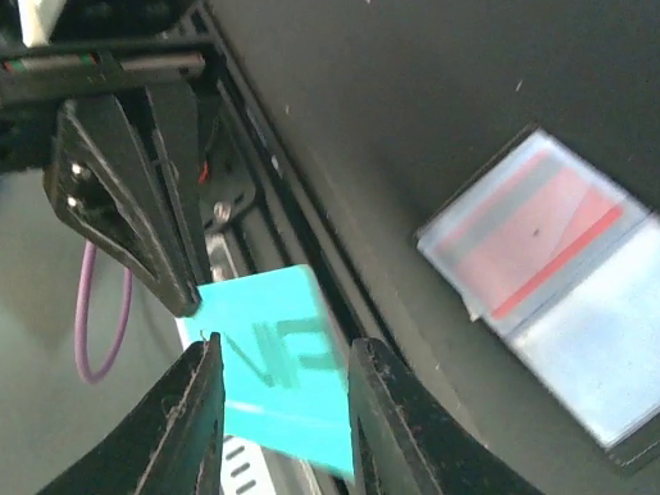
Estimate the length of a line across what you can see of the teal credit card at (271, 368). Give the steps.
Physical span ≈ 5.0 cm
Edge pixels: (242, 278), (300, 458)
Apparent span = √((300 − 242)² + (458 − 278)²) = 189 px
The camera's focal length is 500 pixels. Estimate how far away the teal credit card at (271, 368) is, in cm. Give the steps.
Distance from the camera = focal length × physical span ÷ apparent span = 500 × 5.0 ÷ 189 = 13.2 cm
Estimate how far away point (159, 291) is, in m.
0.176
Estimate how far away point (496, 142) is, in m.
0.308
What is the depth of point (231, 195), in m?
0.410
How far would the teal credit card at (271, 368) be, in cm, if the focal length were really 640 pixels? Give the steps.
Distance from the camera = focal length × physical span ÷ apparent span = 640 × 5.0 ÷ 189 = 16.9 cm
